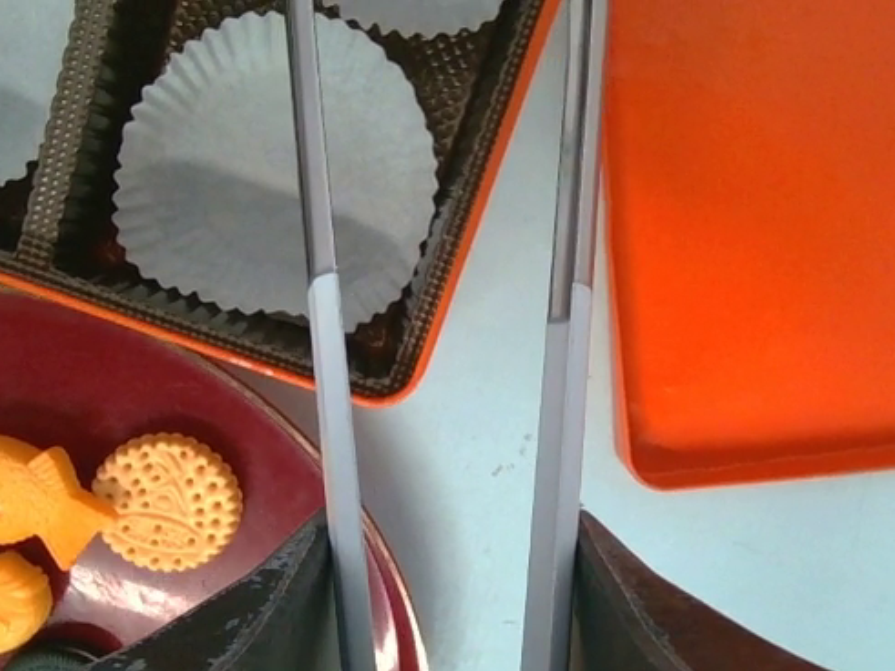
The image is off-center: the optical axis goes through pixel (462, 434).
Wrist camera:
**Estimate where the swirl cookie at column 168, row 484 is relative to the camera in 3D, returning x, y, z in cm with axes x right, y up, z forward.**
-9.7, -1.7, 25.9

